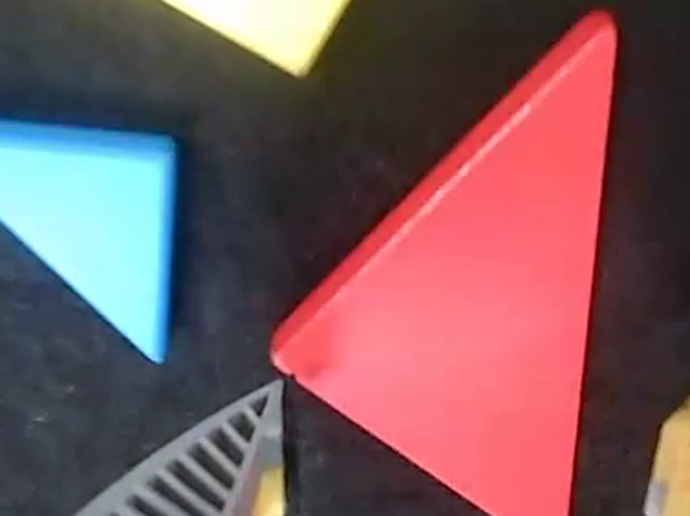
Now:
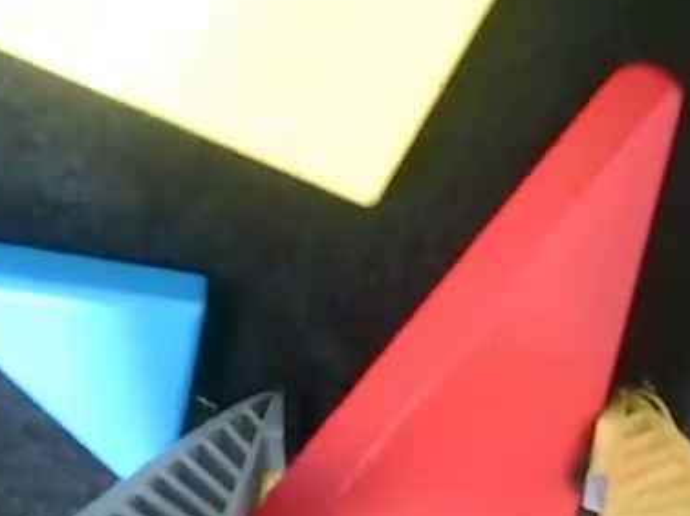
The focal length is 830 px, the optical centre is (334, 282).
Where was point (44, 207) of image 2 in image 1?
[31, 68]
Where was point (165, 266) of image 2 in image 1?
[130, 136]
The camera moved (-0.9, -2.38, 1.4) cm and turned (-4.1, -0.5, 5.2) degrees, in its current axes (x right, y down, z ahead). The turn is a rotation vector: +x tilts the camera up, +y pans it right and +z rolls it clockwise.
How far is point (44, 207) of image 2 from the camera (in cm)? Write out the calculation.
In image 1: (31, 68)
Lens distortion: small
Corrected for the turn = (31, 68) rotated by (4.1, 0.5, -5.2) degrees = (12, 33)
Disparity in y = 33 − 207 = -174 px
Pixels from centre = 33 − 282 = -249 px
Depth = (focal length × move down − pixels from centre × move ahead) / disparity = (830 × (-2.38) − (-249) × 1.4) / (-174) = (-1975.4 − (-348.6)) / (-174) = -1626.8 / (-174) = 9.3 cm
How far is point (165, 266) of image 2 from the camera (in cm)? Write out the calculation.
In image 1: (130, 136)
Lens distortion: small
Corrected for the turn = (130, 136) rotated by (4.1, 0.5, -5.2) degrees = (120, 94)
Disparity in y = 94 − 266 = -172 px
Pixels from centre = 94 − 282 = -188 px
Depth = (focal length × move down − pixels from centre × move ahead) / disparity = (830 × (-2.38) − (-188) × 1.4) / (-172) = (-1975.4 − (-263.2)) / (-172) = -1712.2 / (-172) = 10.0 cm
